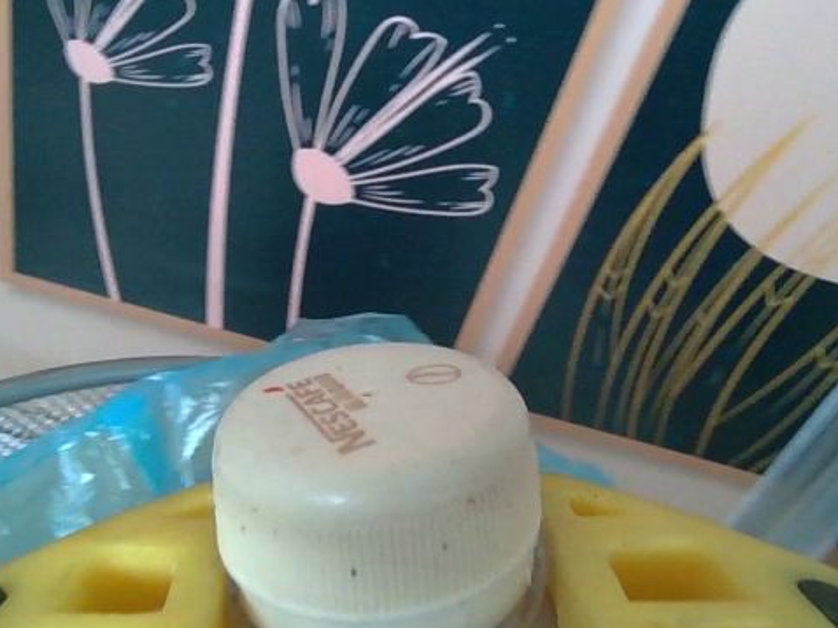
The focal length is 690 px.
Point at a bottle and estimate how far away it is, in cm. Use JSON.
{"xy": [379, 478], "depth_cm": 6.2}
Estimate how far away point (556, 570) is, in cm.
7.2
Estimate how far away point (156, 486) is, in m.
0.174
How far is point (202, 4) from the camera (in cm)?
37.4
